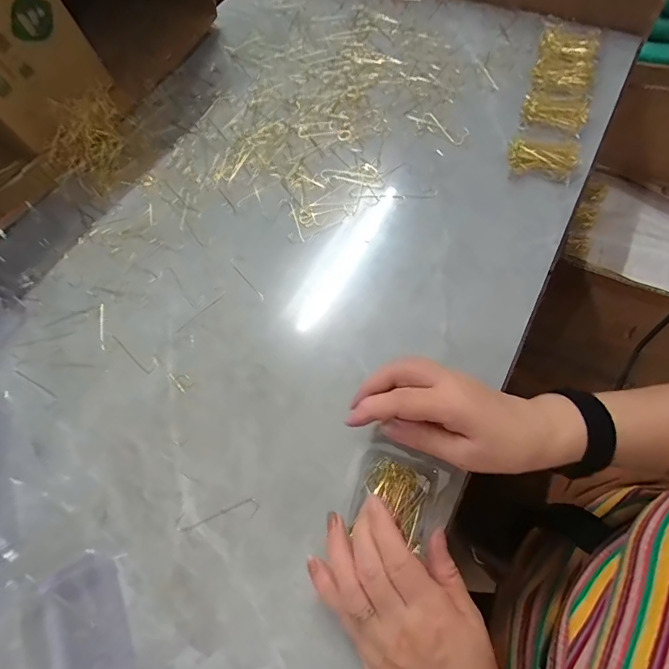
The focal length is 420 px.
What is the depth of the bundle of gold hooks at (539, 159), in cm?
45.8
